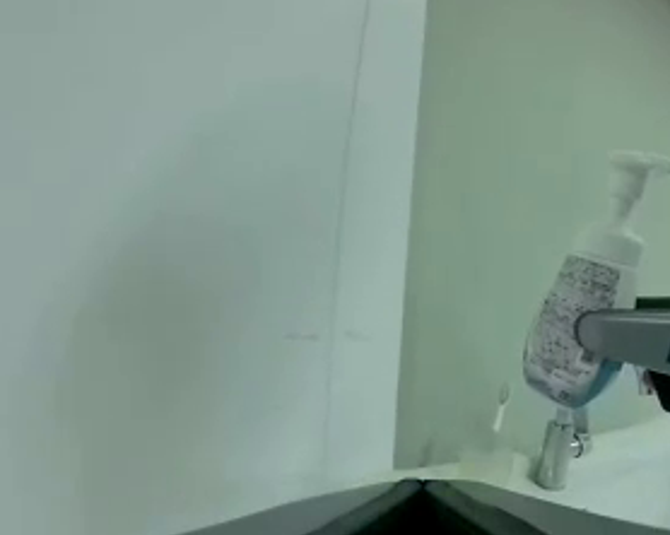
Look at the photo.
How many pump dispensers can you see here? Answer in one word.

One

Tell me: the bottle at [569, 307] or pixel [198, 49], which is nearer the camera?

bottle at [569, 307]

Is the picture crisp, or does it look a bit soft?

It looks rather soft and hazy, with a greenish tint and little fine detail.

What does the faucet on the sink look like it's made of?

It looks like shiny, chrome-coloured metal.

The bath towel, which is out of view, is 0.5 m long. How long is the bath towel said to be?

0.5 m

